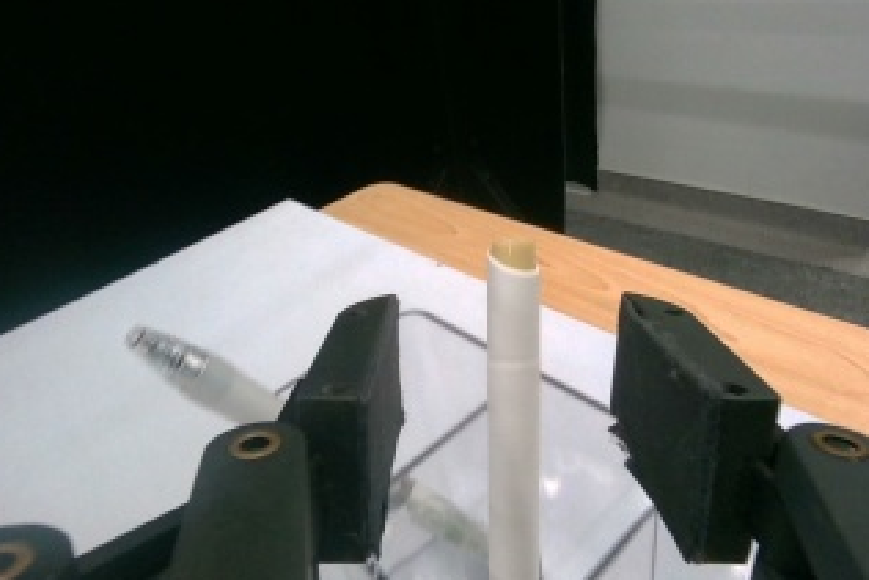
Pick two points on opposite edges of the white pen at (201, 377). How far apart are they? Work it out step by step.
Real size: about 1.1 cm
Edge pixels: (189, 397), (215, 355)
Apparent size = sqrt((215 - 189)^2 + (397 - 355)^2) = 49 px
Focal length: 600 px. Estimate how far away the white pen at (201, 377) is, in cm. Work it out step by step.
Distance from the camera = focal length * real size / apparent size = 600 * 1.1 / 49 = 13.5 cm
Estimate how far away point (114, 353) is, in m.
0.366
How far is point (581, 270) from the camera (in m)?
0.402
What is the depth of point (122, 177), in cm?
78.5
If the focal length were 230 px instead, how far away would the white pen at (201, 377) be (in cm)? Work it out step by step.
Distance from the camera = focal length * real size / apparent size = 230 * 1.1 / 49 = 5.2 cm
